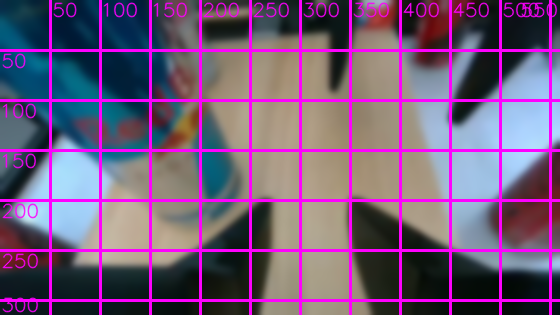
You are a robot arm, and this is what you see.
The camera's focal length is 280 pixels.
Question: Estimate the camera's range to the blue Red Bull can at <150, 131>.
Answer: About 9.6 cm.

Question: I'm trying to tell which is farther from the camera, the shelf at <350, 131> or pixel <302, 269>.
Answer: The shelf at <350, 131>.

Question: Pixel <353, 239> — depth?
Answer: About 9.9 cm.

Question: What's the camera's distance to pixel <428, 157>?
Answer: About 15.4 cm.

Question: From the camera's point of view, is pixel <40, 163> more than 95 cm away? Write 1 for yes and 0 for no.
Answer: 0

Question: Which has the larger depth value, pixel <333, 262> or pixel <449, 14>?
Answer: Pixel <449, 14>.

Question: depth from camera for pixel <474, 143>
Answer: About 33.0 cm.

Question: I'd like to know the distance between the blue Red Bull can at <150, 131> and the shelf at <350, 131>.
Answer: About 11.5 cm.

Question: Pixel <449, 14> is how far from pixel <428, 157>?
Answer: About 28.5 cm.

